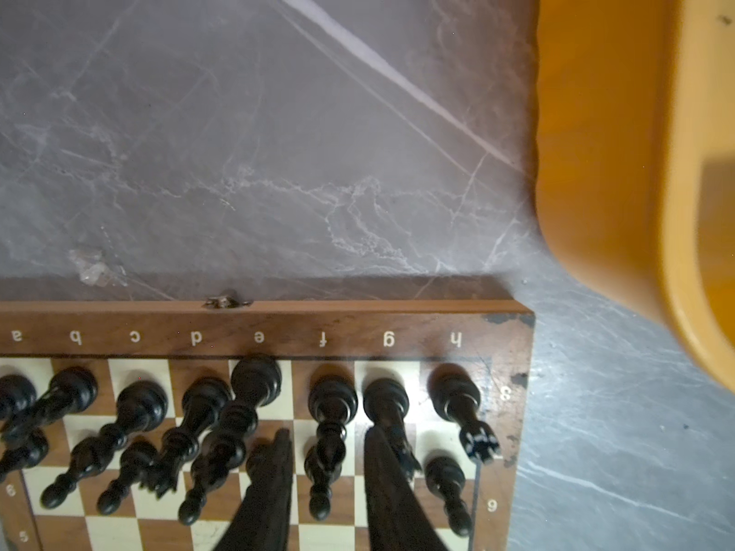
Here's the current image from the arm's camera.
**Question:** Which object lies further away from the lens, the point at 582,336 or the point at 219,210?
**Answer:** The point at 582,336

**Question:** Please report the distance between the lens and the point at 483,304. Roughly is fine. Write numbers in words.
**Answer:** Thirteen centimetres

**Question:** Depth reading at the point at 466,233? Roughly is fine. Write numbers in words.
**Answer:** Thirteen centimetres

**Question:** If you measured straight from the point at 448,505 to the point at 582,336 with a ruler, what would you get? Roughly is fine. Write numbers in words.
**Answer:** Nine centimetres

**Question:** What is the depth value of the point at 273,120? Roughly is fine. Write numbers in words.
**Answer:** Eleven centimetres

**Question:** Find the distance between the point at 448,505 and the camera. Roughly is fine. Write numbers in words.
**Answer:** Twelve centimetres

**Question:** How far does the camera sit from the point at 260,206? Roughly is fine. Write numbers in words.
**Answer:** Twelve centimetres

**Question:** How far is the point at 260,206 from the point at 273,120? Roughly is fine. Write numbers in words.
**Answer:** Three centimetres

